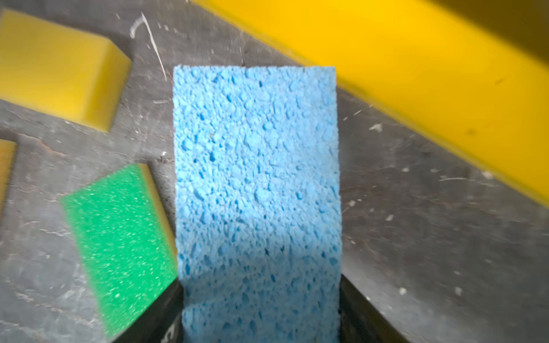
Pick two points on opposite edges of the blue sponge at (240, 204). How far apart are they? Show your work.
Actual size ≈ 7.0 cm
Endpoints: (176, 206), (340, 202)
Size in pixels = √((340 - 176)² + (206 - 202)²) = 164 px
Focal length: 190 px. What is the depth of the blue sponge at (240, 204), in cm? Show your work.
Distance from the camera = focal length × actual size / size in pixels = 190 × 7.0 / 164 = 8.1 cm
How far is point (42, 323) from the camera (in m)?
0.174
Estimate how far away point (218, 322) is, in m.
0.077
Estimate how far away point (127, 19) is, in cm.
19.5
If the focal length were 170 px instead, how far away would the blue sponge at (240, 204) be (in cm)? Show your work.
Distance from the camera = focal length × actual size / size in pixels = 170 × 7.0 / 164 = 7.3 cm
